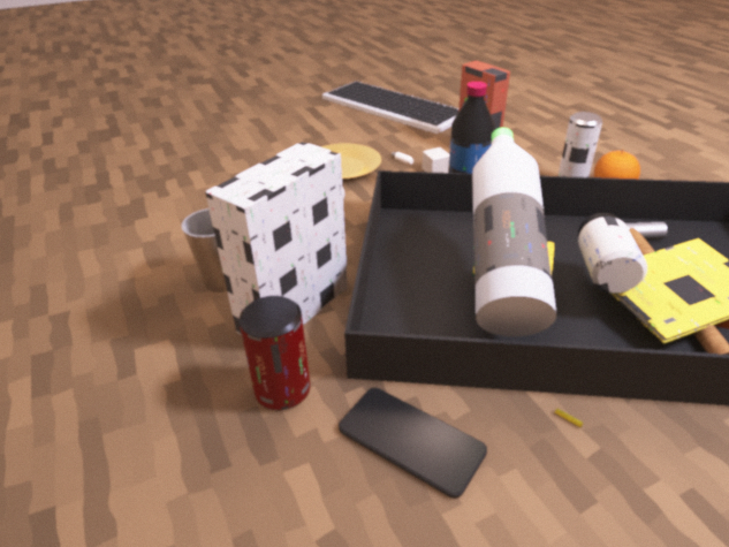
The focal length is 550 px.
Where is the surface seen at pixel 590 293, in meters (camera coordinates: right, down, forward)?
(0.319, 0.028, 0.782)

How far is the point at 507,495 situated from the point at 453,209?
533 millimetres

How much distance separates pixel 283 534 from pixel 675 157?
104.2 cm

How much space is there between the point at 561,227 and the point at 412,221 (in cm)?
24.6

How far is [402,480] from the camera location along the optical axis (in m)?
0.560

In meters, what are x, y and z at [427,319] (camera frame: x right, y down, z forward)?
(0.085, 0.062, 0.746)

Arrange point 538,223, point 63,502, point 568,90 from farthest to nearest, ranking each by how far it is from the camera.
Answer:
point 568,90 → point 538,223 → point 63,502

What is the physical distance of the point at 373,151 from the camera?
113.1 cm

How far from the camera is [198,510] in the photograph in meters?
0.540

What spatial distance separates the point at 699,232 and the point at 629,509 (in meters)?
0.552

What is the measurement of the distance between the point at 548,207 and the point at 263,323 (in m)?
0.580

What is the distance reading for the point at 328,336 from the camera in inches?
28.67

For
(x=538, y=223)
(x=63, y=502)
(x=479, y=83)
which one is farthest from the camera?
(x=479, y=83)

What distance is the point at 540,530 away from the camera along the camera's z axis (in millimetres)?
516

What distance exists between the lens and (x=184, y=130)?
128.1 cm

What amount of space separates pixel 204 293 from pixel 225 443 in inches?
10.68

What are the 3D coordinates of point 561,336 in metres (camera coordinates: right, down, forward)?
(0.254, 0.082, 0.714)

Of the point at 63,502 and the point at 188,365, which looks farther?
the point at 188,365

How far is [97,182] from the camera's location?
108.7cm

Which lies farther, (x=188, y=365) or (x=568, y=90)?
(x=568, y=90)

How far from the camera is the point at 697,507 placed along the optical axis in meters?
0.530

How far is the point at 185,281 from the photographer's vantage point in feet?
2.720
